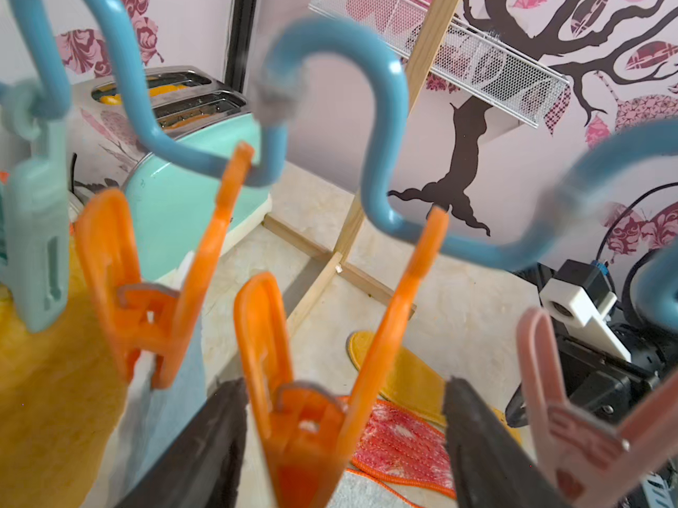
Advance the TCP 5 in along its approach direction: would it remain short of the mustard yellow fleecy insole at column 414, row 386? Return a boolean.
True
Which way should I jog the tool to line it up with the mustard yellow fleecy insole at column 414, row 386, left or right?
right
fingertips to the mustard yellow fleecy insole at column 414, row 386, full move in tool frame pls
Right by 3.8 in, down by 12.5 in, forward by 9.5 in
